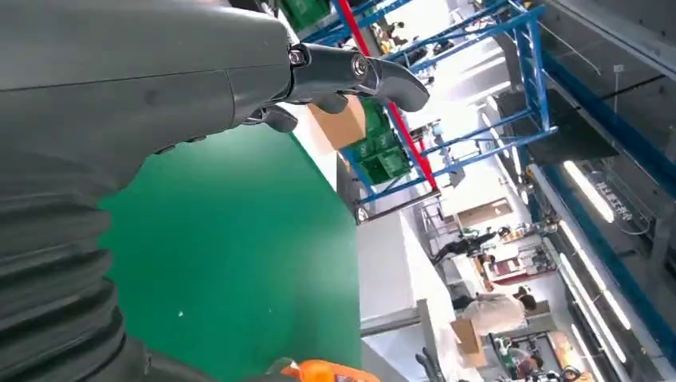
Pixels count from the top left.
Quick one: depth of pixel (318, 33), in cm? Just the number.
Answer:
269
